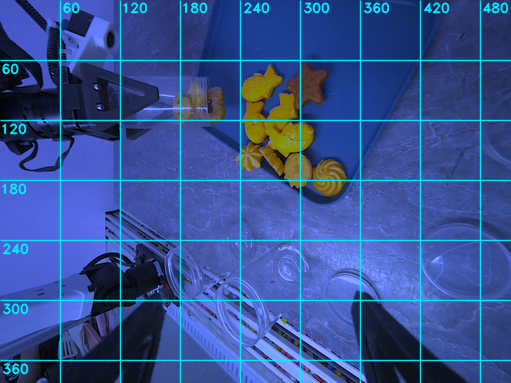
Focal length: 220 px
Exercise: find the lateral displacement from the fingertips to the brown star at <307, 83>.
right 0.057m

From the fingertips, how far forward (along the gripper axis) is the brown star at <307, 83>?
0.221m

